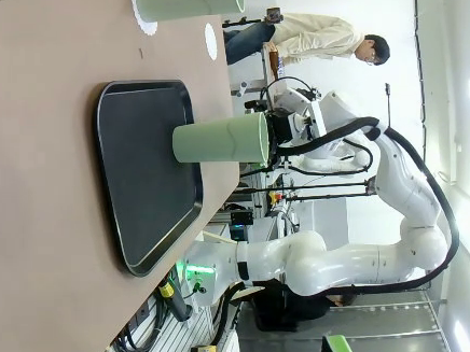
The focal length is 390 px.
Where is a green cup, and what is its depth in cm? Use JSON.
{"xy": [237, 139], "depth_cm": 62.7}
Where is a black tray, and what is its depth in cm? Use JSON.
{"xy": [153, 192], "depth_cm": 59.7}
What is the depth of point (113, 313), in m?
0.46
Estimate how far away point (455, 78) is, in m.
3.15
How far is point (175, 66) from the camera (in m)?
0.71
